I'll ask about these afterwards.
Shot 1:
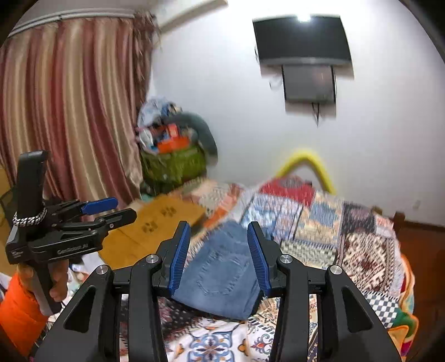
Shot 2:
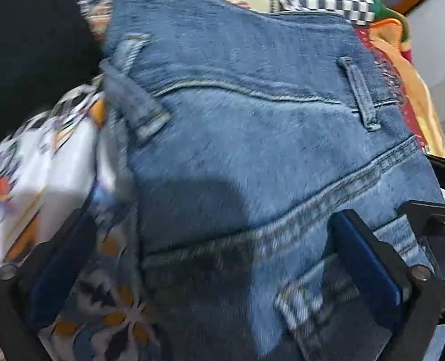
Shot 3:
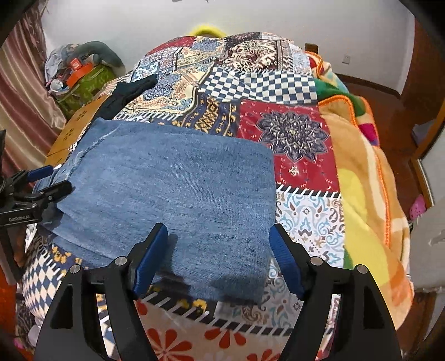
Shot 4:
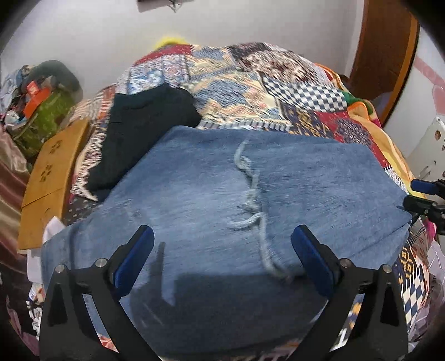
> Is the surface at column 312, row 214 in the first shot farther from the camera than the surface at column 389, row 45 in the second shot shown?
yes
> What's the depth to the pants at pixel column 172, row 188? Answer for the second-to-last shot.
about 16.5 centimetres
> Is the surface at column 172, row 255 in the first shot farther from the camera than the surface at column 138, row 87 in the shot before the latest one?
no
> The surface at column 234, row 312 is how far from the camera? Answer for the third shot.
about 10.8 centimetres
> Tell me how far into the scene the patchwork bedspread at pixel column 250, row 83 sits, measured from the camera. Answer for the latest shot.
about 34.1 centimetres
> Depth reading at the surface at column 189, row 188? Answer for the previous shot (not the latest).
about 16.6 centimetres
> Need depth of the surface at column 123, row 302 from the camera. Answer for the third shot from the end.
about 11.0 centimetres
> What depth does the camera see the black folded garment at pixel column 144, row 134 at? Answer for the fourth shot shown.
about 28.2 centimetres
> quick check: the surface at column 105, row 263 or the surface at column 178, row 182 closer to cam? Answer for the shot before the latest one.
the surface at column 105, row 263
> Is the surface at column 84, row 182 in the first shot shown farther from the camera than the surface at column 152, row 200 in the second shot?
yes
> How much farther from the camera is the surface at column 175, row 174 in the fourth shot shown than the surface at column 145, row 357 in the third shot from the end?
8.0 centimetres
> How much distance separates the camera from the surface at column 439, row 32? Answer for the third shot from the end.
about 90.8 centimetres
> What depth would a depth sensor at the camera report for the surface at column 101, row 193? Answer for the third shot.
about 16.0 centimetres
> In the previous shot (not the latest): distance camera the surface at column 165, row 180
about 17.0 centimetres
